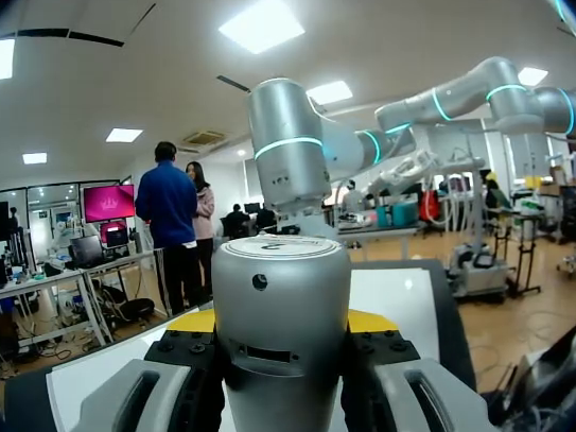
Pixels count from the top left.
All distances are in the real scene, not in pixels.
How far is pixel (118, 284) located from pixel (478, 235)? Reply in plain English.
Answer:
Best guess: 4.77 meters.
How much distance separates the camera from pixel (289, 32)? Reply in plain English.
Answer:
Close to 1.57 meters.
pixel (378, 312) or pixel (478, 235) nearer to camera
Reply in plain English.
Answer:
Looks like pixel (378, 312).
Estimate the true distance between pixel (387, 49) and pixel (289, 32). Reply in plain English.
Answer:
It comes to 1.22 meters.
